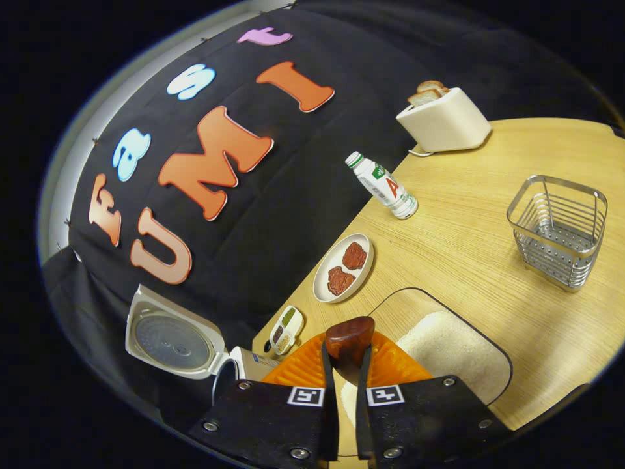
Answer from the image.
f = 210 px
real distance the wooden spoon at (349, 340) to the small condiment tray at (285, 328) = 0.539 m.
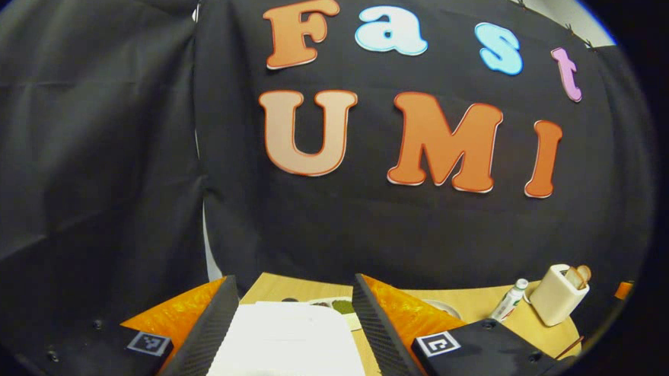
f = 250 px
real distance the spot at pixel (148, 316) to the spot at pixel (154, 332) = 0.015 m.
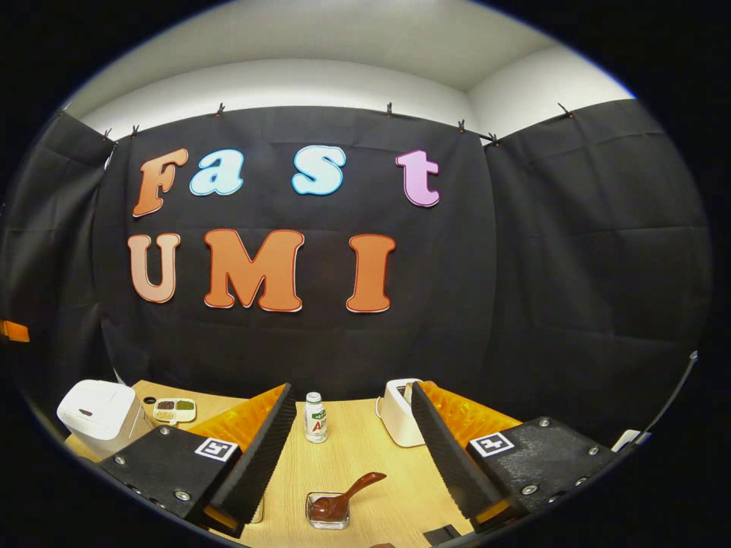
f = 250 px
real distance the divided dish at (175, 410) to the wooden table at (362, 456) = 0.638 m.
